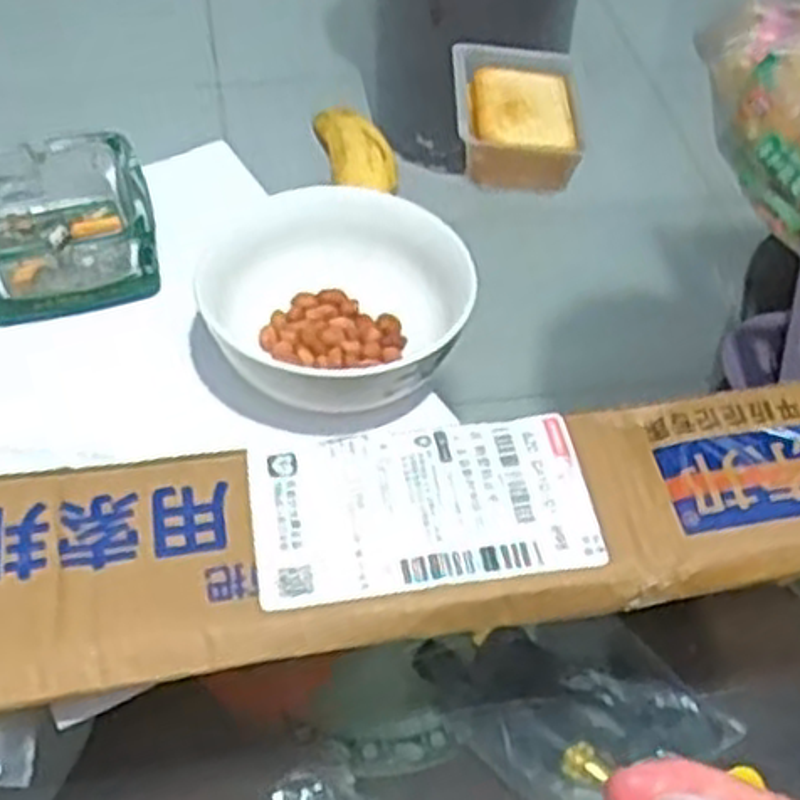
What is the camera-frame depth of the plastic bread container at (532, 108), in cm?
64.1
